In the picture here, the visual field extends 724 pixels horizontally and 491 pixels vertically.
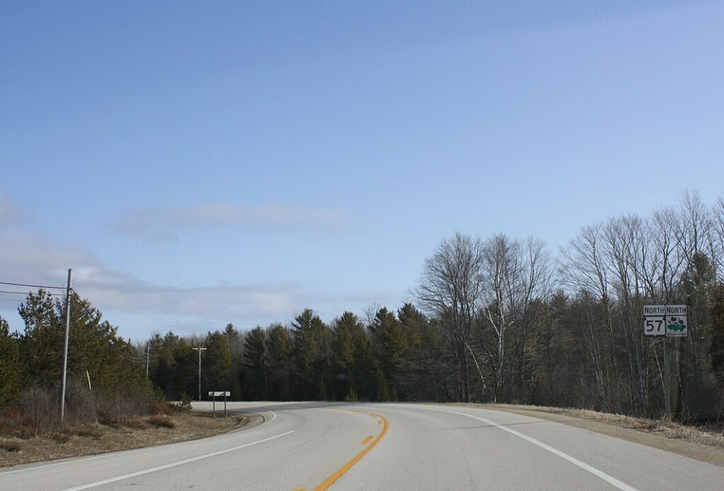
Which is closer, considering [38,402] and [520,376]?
[38,402]

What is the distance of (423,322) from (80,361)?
140 feet

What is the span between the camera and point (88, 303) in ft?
133

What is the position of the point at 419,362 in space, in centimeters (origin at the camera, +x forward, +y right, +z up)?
(6444, 606, -1231)

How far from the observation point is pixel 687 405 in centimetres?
3606

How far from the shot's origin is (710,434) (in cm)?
1769

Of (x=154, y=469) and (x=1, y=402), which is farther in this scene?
(x=1, y=402)

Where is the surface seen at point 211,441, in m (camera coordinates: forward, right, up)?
(19.14, -4.72, -6.13)

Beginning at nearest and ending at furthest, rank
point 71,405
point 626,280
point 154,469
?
point 154,469 < point 71,405 < point 626,280

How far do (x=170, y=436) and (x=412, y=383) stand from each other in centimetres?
4400

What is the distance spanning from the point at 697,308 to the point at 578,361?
1779 cm

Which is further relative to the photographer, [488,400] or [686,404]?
[488,400]

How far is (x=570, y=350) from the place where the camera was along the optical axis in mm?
57969

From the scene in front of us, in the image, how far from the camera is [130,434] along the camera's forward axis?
87.9 feet

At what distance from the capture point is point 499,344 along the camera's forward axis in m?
51.6

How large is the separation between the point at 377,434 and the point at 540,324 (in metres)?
41.1

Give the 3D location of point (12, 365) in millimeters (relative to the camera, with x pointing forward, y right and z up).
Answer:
(26406, -15067, -5165)

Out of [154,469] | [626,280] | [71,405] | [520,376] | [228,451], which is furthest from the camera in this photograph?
[520,376]

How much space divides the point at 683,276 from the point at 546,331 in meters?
18.8

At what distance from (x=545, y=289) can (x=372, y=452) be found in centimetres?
4492

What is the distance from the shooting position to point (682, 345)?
39.3 metres

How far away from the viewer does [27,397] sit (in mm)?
26734

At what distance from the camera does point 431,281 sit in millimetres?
55938
